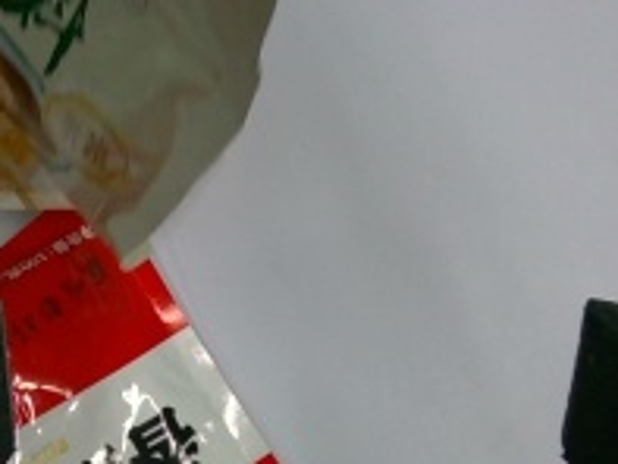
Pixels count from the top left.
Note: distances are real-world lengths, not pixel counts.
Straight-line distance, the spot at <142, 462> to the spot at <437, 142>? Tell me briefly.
Straight-line distance, the spot at <142, 462> to the spot at <437, 142>: 7.9in.
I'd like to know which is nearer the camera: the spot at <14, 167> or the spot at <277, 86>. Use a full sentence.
Comparing the spot at <14, 167> and the spot at <277, 86>, the smaller distance from the camera belongs to the spot at <14, 167>.
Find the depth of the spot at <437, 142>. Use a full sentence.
In camera coordinates, the spot at <437, 142> has a depth of 13.2in.
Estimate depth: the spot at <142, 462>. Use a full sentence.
From the viewpoint of this photo, the spot at <142, 462> is 9.1in away.
